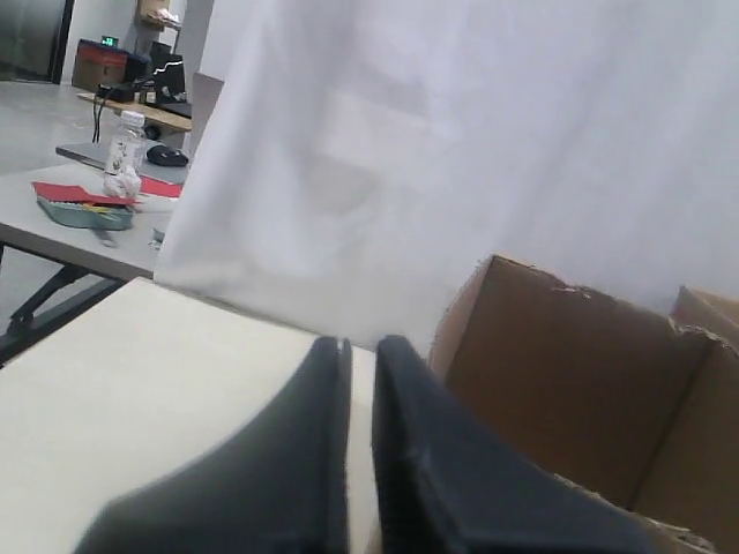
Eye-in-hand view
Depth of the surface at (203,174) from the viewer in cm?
65.7
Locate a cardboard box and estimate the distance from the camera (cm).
(566,382), 51.5cm
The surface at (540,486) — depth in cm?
6.4
